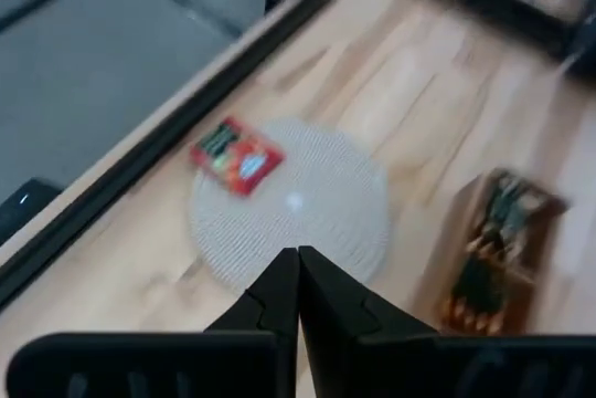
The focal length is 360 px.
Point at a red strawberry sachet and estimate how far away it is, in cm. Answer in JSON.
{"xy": [234, 153], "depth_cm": 35.7}
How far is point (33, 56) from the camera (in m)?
1.449
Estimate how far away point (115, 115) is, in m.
1.364
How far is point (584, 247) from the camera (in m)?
0.370
